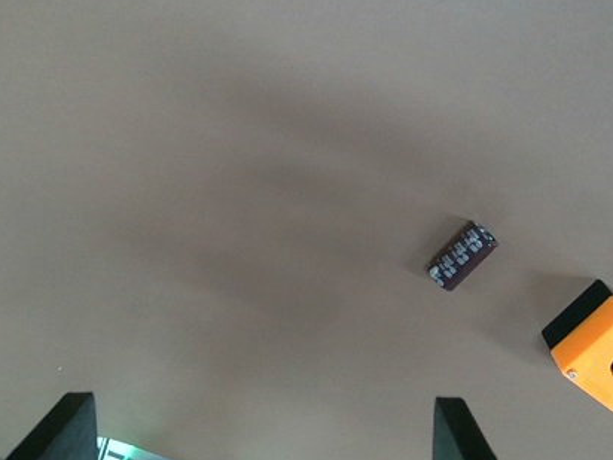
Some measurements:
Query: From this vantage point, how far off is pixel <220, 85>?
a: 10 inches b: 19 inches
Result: b
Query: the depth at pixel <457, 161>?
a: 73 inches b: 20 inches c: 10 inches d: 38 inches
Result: b
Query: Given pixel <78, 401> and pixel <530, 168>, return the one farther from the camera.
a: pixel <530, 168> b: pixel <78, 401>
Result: a
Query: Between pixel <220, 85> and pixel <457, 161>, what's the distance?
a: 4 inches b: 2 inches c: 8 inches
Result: c
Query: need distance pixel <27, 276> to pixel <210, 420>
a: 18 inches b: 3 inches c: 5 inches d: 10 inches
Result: d
